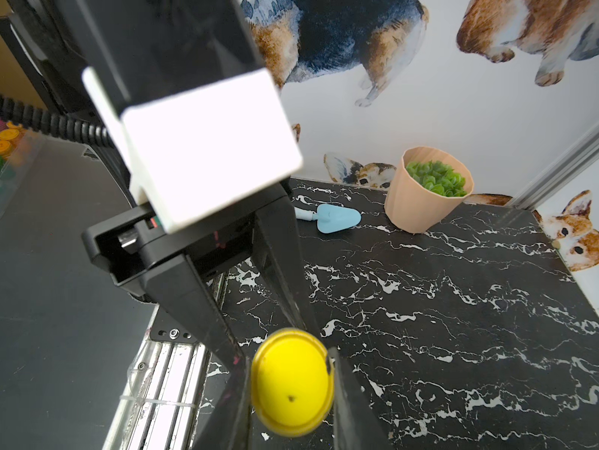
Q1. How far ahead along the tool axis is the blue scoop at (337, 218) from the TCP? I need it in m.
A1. Roughly 0.402 metres ahead of the tips.

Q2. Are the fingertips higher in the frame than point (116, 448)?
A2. Yes.

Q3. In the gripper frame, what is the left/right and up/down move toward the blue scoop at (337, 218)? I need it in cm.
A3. You'd move 8.0 centimetres right and 12.3 centimetres down.

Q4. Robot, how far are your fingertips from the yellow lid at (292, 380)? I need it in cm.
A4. Looks like 0.6 centimetres.

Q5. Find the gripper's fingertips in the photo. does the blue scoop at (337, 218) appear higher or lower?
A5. In the photo, the blue scoop at (337, 218) appears higher than the gripper's fingertips.

